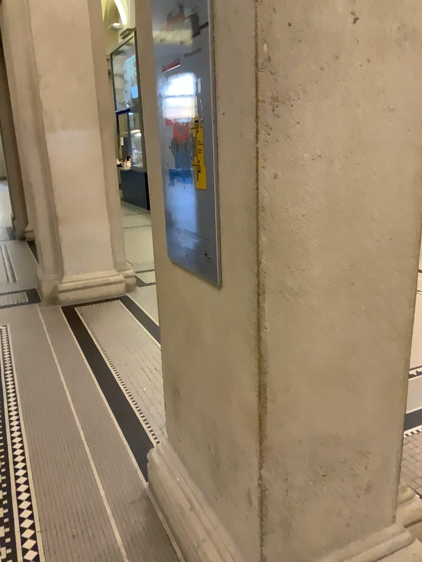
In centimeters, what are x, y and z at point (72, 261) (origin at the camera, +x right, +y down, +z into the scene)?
(-147, -14, 499)

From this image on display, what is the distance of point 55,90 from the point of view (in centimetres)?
449

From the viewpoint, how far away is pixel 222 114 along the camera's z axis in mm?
1202

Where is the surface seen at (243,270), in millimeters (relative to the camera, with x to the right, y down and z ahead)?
(88, -12, 1219)

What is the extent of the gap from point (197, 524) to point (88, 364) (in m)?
1.96

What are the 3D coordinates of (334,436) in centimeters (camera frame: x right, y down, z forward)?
(37, 49, 141)

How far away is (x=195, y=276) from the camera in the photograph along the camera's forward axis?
59.6 inches

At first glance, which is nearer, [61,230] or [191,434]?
[191,434]

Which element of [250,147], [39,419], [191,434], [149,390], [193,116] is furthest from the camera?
[149,390]

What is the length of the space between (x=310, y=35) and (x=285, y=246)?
49 cm

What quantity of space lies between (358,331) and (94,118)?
169 inches

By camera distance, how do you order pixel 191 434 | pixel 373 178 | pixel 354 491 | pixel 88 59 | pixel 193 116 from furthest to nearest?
1. pixel 88 59
2. pixel 191 434
3. pixel 354 491
4. pixel 193 116
5. pixel 373 178

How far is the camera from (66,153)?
15.4ft

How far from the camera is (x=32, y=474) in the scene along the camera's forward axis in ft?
7.73

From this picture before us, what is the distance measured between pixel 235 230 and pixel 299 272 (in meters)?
0.20

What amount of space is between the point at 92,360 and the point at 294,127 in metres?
2.88

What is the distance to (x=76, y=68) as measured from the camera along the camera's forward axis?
4.56 m

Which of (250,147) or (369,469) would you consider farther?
(369,469)

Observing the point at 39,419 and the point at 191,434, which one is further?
the point at 39,419

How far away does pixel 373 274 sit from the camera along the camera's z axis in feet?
4.37

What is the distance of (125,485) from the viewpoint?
2.25 m

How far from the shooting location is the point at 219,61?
1163mm

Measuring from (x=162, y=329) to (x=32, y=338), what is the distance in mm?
2537
